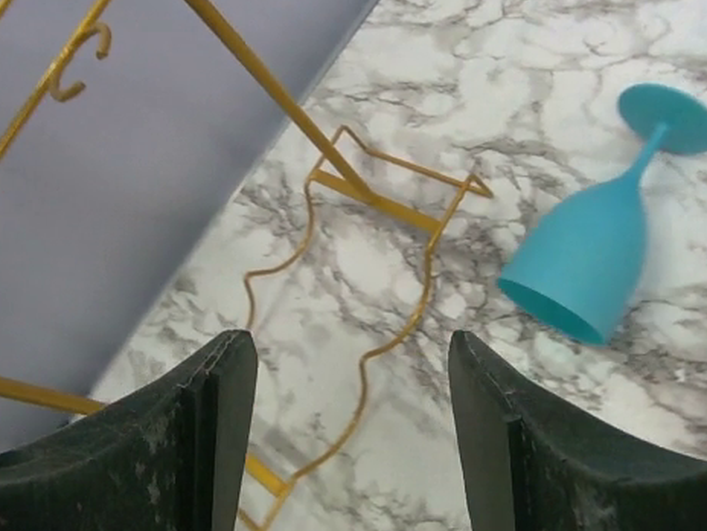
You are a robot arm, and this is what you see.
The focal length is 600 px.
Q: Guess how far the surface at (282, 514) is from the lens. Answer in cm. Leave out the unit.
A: 48.6
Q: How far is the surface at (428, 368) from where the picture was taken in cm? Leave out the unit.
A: 47.5
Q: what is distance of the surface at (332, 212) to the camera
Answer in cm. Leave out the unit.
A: 58.6
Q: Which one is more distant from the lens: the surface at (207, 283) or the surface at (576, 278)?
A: surface at (207, 283)
